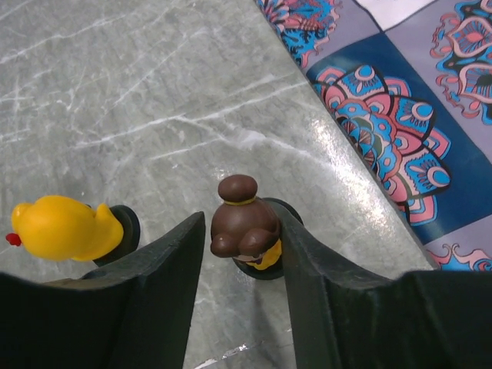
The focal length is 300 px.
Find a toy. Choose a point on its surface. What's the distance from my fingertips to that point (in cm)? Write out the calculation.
Where the fingertips would meet: pixel (240, 220), depth ≈ 14.9 cm
Toy: pixel (58, 228), depth ≈ 17.1 cm
Ahead = object depth - fingertip depth = 17.1 - 14.9 = 2.2 cm
Right of the fingertips ≈ -10.5 cm
Down from the fingertips ≈ 0.8 cm
Total distance = √(ahead² + right² + down²) = √(2.2² + (-10.5)² + 0.8²) = 10.8 cm
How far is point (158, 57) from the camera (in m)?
0.252
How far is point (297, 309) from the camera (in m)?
0.096
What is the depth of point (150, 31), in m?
0.266
